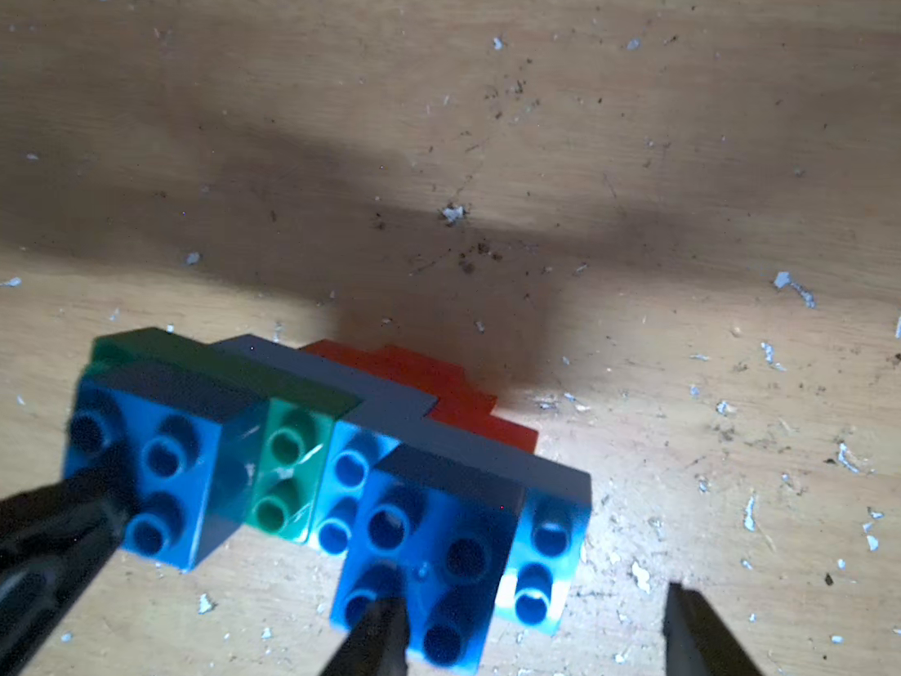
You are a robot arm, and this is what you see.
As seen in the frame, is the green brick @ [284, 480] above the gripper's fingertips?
Yes.
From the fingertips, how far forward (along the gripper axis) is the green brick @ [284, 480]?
Something like 29 mm.
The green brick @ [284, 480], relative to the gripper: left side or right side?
The green brick @ [284, 480]? left.
